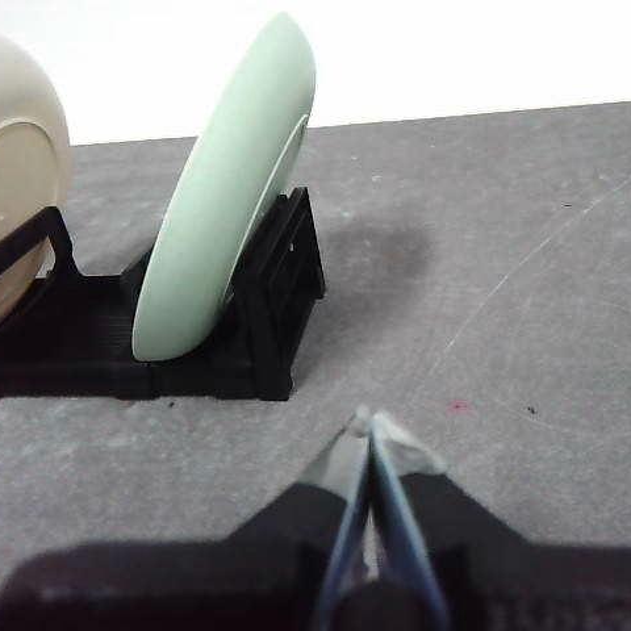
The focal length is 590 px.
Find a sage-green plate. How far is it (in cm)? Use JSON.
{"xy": [239, 163], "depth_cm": 24.1}
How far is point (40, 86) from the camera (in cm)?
35.4
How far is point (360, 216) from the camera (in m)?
0.52
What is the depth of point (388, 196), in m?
0.55
